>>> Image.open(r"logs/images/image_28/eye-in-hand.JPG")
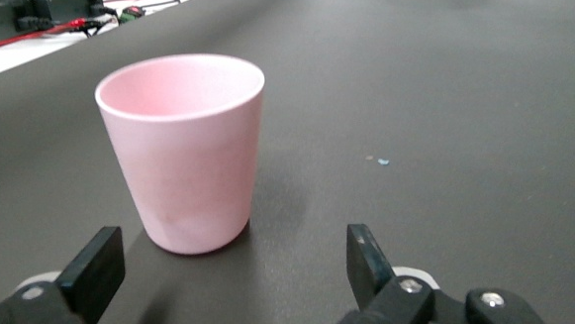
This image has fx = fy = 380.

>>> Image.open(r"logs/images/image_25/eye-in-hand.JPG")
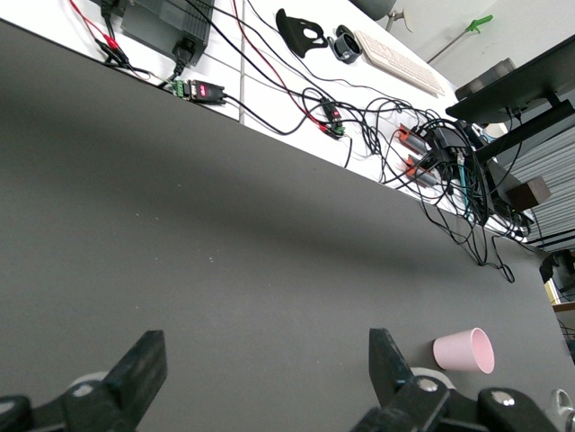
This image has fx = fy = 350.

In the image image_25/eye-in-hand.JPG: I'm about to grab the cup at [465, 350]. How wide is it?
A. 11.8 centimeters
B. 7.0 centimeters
B

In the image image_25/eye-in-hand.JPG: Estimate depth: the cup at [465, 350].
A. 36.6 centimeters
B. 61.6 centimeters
B

